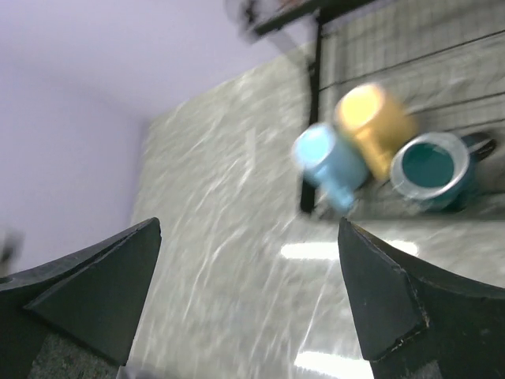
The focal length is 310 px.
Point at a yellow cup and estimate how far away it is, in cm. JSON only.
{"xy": [371, 116], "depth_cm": 37.5}
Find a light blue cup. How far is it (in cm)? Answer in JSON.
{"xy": [330, 163], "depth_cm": 41.1}
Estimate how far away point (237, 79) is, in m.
0.777
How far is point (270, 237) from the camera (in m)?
0.585
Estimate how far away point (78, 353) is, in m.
0.084
